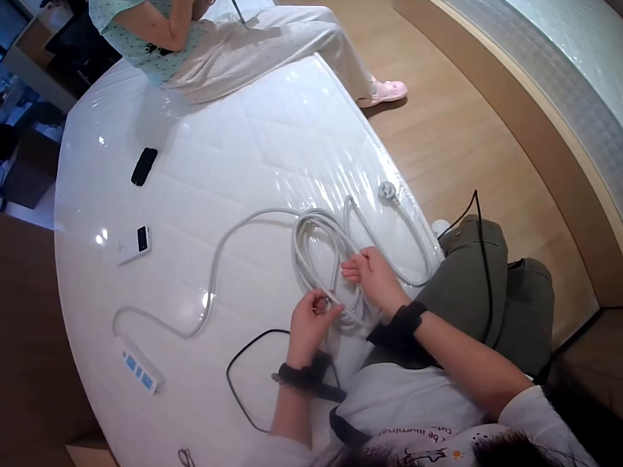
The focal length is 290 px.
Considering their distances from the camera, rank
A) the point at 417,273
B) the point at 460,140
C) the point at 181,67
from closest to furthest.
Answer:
the point at 417,273, the point at 181,67, the point at 460,140

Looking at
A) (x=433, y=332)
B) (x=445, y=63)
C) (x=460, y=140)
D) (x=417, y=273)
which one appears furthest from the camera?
(x=445, y=63)

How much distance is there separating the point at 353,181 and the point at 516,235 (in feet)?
2.41

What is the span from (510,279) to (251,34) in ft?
2.81

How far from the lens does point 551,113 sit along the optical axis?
2.245 feet

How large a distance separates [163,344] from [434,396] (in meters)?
0.57

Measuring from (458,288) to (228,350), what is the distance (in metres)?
0.45

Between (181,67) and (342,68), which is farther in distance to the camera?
(342,68)

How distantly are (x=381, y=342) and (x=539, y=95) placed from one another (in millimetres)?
1032

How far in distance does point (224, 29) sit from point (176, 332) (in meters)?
0.81

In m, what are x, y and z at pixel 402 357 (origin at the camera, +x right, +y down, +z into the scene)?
(0.137, 0.195, 0.398)

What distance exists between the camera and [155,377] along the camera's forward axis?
552 millimetres

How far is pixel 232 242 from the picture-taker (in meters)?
0.58

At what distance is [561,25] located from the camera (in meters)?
0.49

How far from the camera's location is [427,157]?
0.98 metres

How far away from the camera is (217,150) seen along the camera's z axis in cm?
63.8

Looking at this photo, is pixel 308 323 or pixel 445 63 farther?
pixel 445 63

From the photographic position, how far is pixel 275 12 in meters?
0.68

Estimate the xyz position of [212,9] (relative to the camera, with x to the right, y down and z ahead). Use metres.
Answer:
(-0.429, -0.891, 0.834)

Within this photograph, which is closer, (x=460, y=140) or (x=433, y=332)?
(x=433, y=332)

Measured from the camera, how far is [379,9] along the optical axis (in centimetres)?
124.5

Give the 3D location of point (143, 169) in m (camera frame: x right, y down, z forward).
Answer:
(-0.470, -0.172, 0.679)

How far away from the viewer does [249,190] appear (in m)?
0.59
